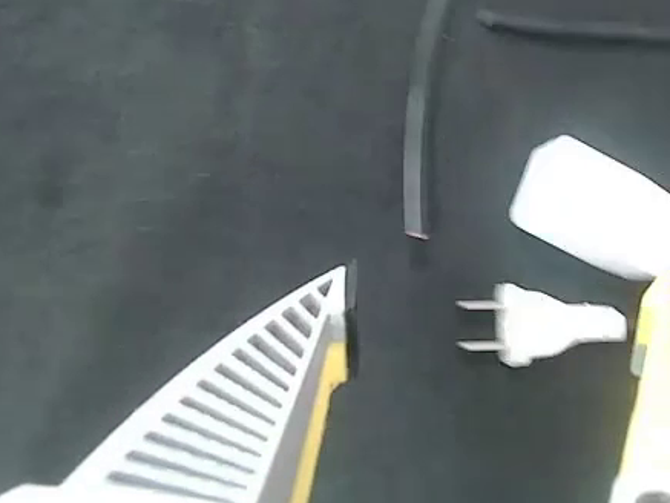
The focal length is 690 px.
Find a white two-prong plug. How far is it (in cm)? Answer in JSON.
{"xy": [537, 325], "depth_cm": 21.2}
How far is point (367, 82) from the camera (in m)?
0.221
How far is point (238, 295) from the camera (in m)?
0.200
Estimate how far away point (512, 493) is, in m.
0.202
